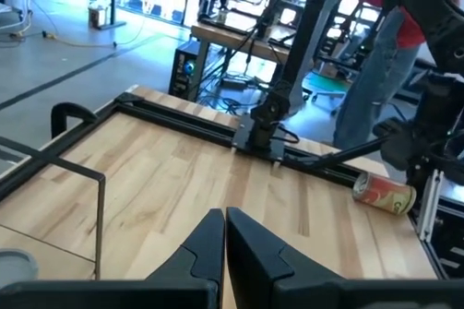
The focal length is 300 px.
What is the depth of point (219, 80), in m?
3.12
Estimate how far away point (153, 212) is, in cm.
50.5
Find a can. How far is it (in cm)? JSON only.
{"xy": [378, 192], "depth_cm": 62.8}
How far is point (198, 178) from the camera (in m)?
0.61
